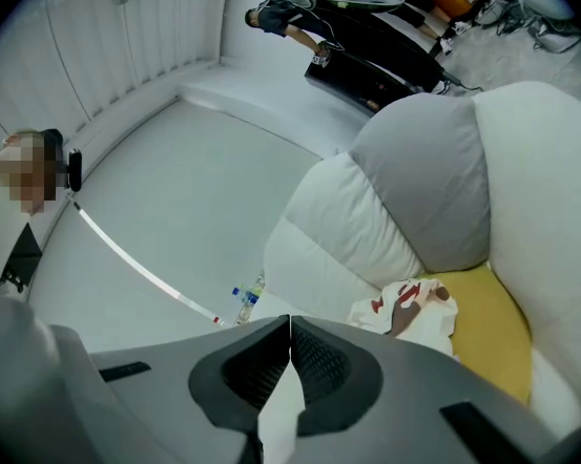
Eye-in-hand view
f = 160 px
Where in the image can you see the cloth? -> <409, 308>
